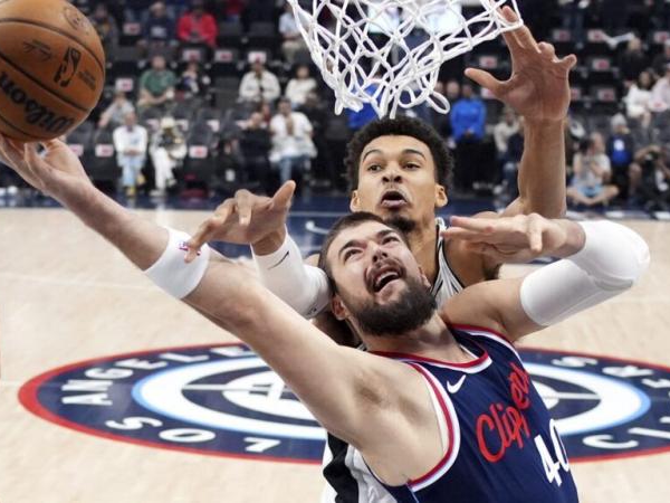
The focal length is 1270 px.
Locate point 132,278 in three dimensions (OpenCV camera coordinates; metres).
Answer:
(-1.96, 0.26, 12.29)

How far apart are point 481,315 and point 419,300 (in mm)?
342

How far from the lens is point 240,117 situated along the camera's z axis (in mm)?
18431

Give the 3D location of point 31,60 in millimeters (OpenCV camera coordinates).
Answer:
(-729, -458, 3063)

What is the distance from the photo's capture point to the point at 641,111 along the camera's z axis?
1846cm

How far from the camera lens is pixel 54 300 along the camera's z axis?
11125mm

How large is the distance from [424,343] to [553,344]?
6458mm

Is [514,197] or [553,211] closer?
[553,211]

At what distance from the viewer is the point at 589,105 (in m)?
18.9

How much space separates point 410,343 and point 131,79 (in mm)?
16685

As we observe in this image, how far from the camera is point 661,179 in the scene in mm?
17644

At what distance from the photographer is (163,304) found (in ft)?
36.5

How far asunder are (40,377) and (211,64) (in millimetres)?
11639

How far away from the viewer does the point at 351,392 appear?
308 cm

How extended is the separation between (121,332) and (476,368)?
22.5 feet

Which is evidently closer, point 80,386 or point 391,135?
point 391,135

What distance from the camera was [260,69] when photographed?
18788mm

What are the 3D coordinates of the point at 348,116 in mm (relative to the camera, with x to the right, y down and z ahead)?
(195, -1877, 17734)

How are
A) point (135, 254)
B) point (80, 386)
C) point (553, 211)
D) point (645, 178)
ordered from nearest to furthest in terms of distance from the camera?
1. point (135, 254)
2. point (553, 211)
3. point (80, 386)
4. point (645, 178)

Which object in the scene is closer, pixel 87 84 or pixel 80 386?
pixel 87 84

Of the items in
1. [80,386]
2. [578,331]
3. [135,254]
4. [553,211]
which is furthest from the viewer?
[578,331]

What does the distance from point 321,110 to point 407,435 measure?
15189 millimetres

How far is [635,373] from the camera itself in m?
8.89
